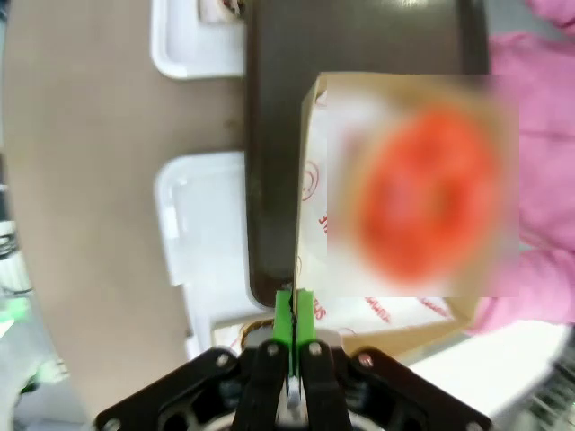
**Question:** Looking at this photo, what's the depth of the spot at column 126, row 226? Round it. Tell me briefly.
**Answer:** Maybe 43 centimeters.

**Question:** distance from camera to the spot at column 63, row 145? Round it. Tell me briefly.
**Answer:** Roughly 37 centimeters from the viewpoint.

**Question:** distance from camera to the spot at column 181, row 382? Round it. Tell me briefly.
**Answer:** Around 9 centimeters.

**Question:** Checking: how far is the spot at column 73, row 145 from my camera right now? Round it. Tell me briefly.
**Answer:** Roughly 38 centimeters.

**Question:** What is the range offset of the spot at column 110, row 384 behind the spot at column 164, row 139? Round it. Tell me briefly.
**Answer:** 7 centimeters behind.

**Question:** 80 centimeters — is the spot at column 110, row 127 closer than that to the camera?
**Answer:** Yes.

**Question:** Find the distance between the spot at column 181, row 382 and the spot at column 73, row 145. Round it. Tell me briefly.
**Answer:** My estimate is 43 centimeters.

